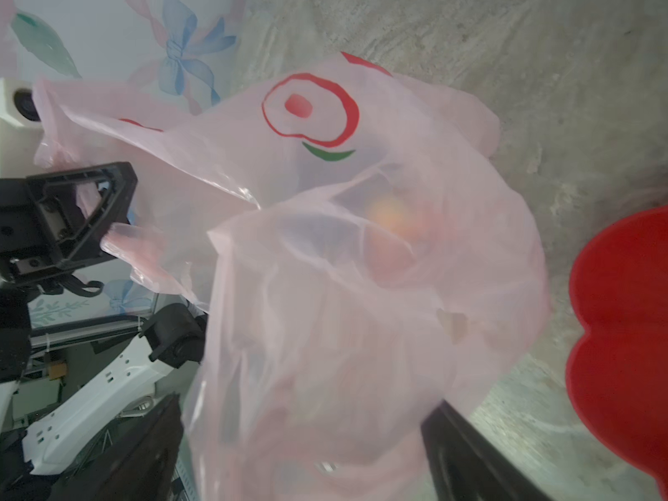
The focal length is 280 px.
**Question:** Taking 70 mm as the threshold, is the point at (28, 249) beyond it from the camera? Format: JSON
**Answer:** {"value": true}

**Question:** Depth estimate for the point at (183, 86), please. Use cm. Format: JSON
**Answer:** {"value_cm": 53}

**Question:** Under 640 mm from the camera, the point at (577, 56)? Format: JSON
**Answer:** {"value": true}

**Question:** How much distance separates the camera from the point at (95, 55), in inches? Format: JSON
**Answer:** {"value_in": 16}

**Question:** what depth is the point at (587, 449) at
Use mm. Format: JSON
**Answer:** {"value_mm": 260}

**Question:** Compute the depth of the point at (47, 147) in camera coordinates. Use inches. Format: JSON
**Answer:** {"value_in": 8}

